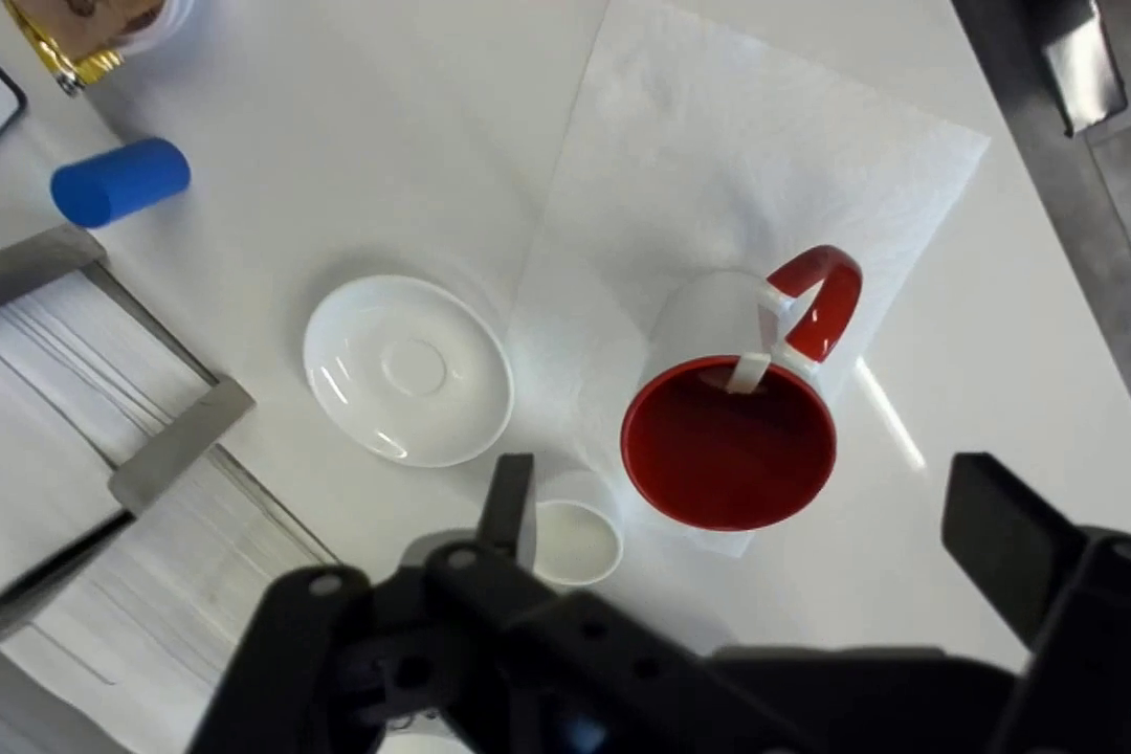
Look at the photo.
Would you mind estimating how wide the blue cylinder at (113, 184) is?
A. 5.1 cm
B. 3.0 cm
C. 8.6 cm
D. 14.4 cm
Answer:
B
